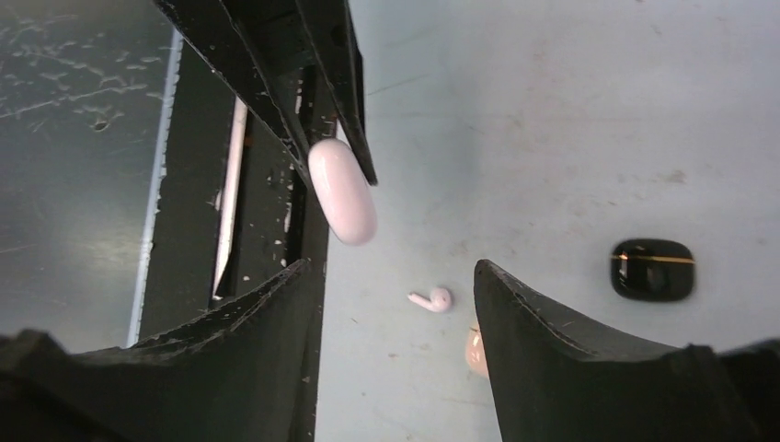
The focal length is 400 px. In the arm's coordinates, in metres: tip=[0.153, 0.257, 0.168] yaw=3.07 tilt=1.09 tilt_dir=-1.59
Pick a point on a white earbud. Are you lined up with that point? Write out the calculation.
White earbud: pixel (437, 304)
Going straight down, the gripper lands at: (416, 286)
Error right in the image ~ 0.016 m
Error up in the image ~ -0.013 m
Image right, in the arm's axes = (cos(yaw), sin(yaw)) = (cos(3.07), sin(3.07)) = (-0.997, 0.072)
Image up, in the arm's axes = (-sin(yaw), cos(yaw)) = (-0.072, -0.997)
Move = error right * image right + error up * image up = 0.016 * (-0.997, 0.072) + (-0.013) * (-0.072, -0.997) = (-0.015, 0.014) m
Goal = tip + move = (0.153, 0.257) + (-0.015, 0.014) = (0.138, 0.271) m
Length of the move = sqrt((-0.015)**2 + 0.014**2) = 0.021 m
Lined up (within 0.02 m)? 0.021 >= 0.02, so no
